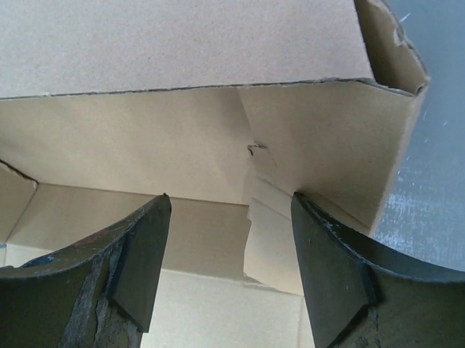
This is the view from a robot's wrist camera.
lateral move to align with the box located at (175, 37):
0.020 metres to the left
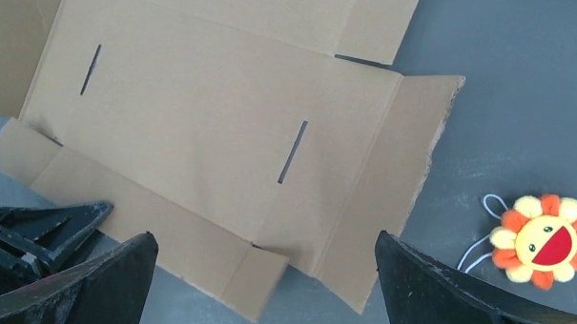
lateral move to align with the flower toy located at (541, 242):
0.184 metres to the right
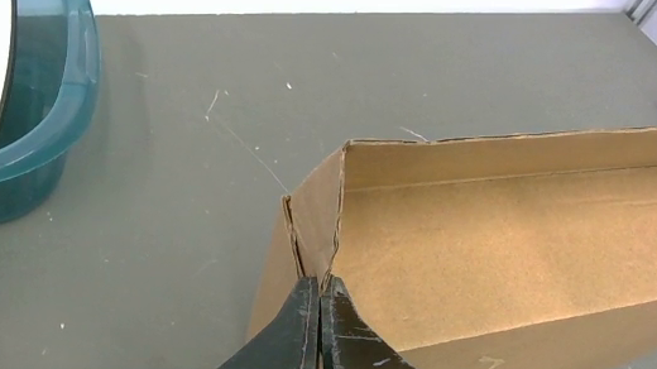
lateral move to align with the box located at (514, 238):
0.071 metres to the right
